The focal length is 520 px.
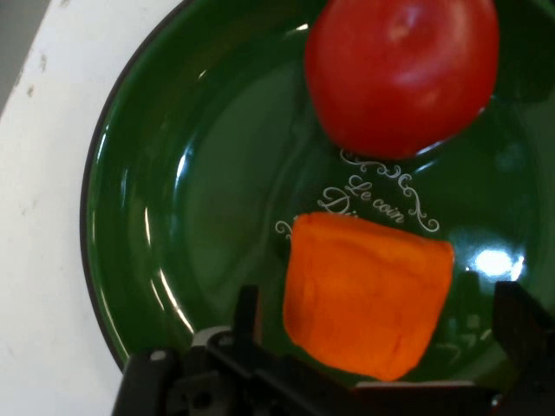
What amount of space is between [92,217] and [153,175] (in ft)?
0.11

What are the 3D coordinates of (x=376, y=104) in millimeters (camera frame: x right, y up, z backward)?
(34, 36, -181)

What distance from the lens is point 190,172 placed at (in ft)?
0.81

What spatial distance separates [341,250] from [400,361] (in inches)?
1.70

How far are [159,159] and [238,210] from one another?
4.4 centimetres

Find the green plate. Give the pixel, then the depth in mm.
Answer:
(173, 226), 247 mm

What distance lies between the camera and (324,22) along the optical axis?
0.19 meters

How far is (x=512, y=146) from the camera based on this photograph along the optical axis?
222 millimetres

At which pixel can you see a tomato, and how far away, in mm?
[401, 74], 175 mm

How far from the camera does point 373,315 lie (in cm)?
17.5

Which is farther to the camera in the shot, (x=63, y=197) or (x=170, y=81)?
(x=63, y=197)

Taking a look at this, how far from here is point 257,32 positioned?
0.24 m

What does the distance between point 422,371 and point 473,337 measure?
0.03 m

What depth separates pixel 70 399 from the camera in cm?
25.7

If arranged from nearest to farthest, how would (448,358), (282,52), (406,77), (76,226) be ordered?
(406,77) < (448,358) < (282,52) < (76,226)

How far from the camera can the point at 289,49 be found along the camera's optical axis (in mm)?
243

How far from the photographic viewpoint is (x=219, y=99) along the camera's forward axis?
246mm

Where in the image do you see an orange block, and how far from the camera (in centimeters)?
(364, 298), 17.5 centimeters

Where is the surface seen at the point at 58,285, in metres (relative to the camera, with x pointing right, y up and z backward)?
(-0.109, -0.039, -0.263)
